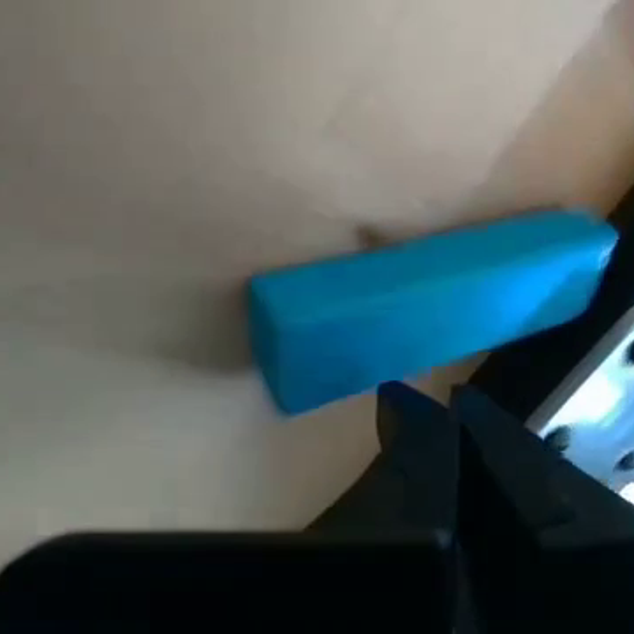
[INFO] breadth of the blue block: 0.025 meters.
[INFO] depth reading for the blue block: 0.099 meters.
